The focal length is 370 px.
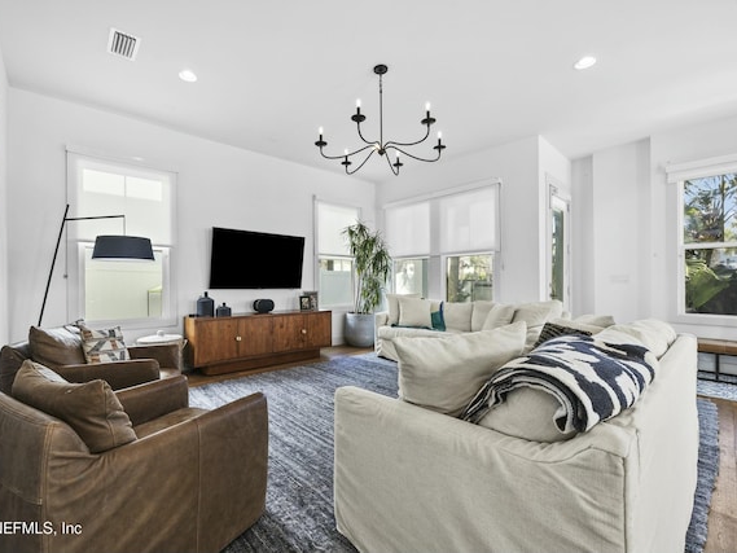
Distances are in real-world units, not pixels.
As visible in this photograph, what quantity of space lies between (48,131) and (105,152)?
0.48 meters

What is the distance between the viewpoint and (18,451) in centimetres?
99

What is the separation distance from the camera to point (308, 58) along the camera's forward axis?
10.0 feet

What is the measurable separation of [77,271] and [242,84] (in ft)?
8.33

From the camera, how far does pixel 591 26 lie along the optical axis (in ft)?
9.02

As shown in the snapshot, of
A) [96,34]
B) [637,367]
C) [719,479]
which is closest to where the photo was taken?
[637,367]

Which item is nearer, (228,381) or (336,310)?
(228,381)

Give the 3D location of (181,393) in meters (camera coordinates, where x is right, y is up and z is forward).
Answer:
(-1.01, -0.63, 1.96)

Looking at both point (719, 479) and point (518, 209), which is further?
point (518, 209)

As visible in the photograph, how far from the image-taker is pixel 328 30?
8.89ft

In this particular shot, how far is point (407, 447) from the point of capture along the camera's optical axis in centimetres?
121

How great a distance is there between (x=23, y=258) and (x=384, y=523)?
408 cm

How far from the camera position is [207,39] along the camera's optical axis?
277 cm

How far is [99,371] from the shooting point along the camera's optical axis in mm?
2029

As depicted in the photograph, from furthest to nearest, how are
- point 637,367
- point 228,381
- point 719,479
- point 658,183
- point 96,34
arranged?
1. point 658,183
2. point 228,381
3. point 96,34
4. point 719,479
5. point 637,367

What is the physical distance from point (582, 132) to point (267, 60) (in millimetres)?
3910

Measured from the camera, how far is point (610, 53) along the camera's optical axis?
3082 millimetres

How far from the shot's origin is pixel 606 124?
4535 mm

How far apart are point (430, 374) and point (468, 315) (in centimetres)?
365

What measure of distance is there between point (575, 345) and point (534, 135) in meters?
4.27

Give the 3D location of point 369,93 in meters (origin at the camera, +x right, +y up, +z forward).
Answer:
(0.01, 1.79, 3.62)

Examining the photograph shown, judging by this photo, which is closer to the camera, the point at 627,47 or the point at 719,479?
the point at 719,479

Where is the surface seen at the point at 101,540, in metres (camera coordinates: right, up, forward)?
(-0.77, -0.76, 1.03)
